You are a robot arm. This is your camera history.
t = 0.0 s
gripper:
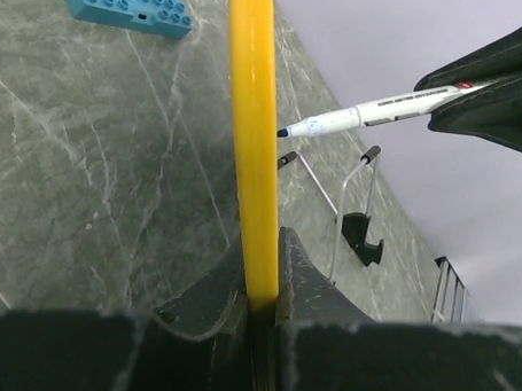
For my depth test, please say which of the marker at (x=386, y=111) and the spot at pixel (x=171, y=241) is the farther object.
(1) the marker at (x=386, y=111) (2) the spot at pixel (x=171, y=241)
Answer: 2
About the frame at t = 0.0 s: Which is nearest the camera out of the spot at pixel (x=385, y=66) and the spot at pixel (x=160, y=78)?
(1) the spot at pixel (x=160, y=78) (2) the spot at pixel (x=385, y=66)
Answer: 1
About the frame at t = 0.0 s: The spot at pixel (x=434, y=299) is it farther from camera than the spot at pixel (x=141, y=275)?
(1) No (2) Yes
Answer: 2
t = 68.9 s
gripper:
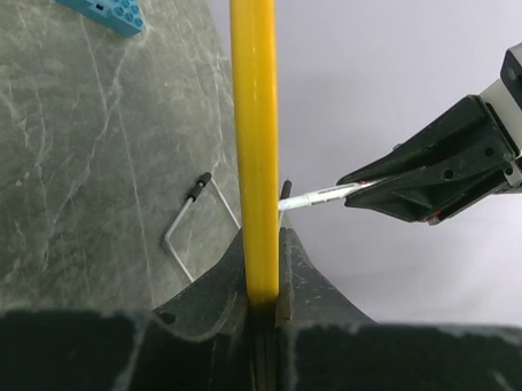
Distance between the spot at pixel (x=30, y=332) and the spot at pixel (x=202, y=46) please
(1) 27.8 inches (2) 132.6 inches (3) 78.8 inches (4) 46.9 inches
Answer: 1
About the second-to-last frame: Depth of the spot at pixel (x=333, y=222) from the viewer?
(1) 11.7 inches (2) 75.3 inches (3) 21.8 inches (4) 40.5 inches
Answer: 3
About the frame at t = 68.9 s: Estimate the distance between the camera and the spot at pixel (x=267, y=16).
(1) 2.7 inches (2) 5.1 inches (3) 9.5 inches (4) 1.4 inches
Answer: 1
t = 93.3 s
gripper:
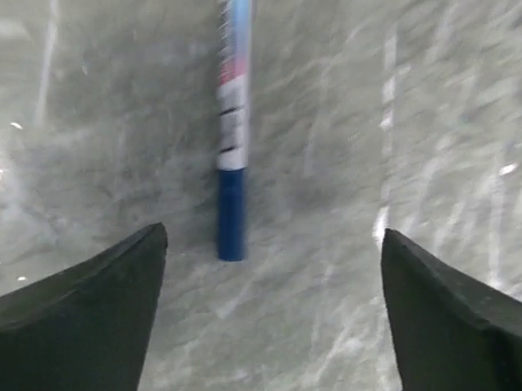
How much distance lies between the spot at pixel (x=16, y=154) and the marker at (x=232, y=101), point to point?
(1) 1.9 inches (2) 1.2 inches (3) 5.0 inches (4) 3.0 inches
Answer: 4
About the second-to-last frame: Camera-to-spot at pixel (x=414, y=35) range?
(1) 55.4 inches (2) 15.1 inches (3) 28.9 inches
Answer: 3
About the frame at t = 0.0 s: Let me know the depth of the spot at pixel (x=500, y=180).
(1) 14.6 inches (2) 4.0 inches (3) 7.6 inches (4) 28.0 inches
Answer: 4
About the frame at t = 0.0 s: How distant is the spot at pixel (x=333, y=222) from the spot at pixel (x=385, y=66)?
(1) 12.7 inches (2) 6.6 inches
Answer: 1
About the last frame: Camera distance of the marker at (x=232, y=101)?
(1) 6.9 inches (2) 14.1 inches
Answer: 1
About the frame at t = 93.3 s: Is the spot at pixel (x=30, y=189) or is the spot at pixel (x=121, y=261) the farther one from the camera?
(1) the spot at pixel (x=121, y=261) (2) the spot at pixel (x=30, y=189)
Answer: 2
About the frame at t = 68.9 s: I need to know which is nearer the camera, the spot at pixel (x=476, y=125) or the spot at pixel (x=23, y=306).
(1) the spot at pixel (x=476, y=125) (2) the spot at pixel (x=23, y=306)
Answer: 2
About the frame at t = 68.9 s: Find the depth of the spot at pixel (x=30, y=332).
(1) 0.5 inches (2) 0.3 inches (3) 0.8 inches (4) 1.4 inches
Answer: 4
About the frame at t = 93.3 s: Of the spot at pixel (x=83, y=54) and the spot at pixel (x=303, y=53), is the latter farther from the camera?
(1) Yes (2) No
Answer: 1
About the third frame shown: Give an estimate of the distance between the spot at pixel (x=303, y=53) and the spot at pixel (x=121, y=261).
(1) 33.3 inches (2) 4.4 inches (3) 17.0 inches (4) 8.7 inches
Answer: 2
